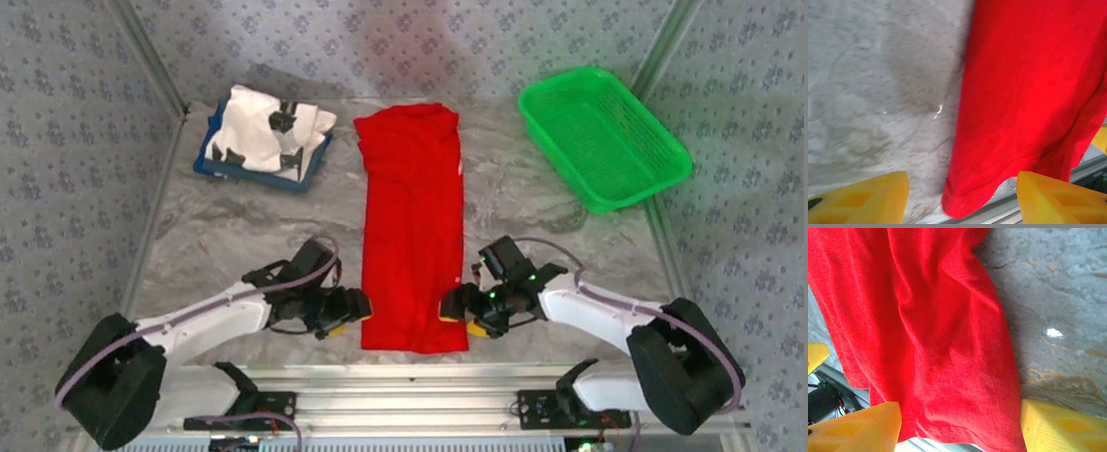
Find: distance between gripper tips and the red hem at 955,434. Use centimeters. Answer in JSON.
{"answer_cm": 3.7}

